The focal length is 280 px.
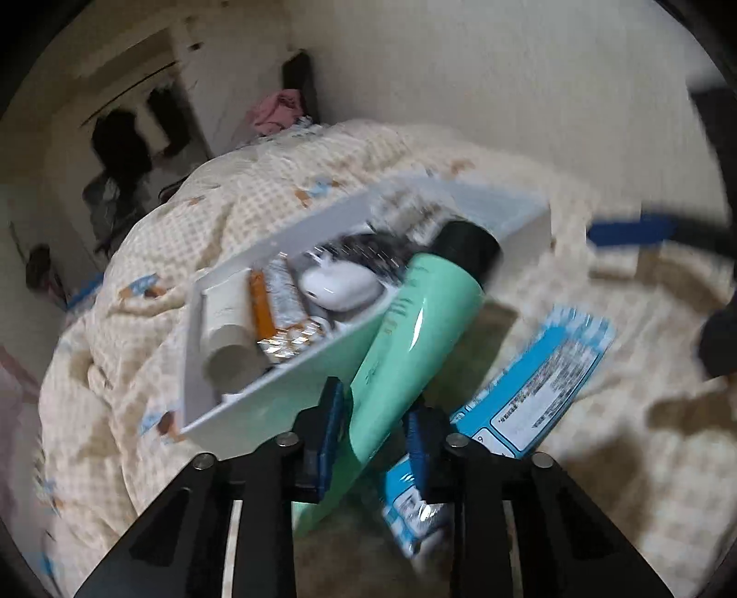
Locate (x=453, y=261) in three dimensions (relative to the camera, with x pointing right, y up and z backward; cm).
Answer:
(2.9, 1.9, -9.7)

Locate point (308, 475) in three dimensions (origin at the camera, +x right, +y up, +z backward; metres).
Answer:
(-0.017, -0.042, -0.064)

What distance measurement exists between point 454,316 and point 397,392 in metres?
0.032

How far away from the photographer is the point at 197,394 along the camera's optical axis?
0.412 ft

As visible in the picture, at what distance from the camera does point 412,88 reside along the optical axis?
27.17 inches

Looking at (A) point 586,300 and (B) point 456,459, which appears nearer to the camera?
(B) point 456,459

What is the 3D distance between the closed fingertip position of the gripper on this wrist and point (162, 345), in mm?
195

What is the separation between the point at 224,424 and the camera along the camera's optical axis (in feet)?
0.356

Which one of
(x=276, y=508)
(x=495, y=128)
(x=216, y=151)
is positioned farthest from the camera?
(x=216, y=151)

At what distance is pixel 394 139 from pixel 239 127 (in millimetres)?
1725

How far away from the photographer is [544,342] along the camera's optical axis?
123 mm

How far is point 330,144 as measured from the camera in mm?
427

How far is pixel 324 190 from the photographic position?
14.29 inches

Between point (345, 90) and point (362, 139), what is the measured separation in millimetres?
904

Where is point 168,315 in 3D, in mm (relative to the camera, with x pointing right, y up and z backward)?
(-202, -1, -229)

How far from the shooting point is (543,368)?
111mm

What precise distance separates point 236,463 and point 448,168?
0.386 m

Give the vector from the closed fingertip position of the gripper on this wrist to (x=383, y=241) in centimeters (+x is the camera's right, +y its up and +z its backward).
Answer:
(0.8, 8.5, -6.1)

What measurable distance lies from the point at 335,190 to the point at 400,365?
0.330 metres

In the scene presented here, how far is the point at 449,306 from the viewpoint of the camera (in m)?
0.094

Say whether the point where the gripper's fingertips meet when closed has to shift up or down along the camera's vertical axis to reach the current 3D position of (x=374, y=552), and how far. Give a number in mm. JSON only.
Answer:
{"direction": "down", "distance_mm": 55}

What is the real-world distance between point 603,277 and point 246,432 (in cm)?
24.2

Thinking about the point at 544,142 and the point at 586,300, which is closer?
the point at 586,300

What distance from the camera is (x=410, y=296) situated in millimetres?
100

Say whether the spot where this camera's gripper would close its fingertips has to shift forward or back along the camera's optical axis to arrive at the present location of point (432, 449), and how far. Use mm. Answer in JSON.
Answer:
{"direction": "back", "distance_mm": 56}

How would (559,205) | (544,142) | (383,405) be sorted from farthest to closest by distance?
(544,142) > (559,205) > (383,405)

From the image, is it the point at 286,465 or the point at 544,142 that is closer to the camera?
the point at 286,465
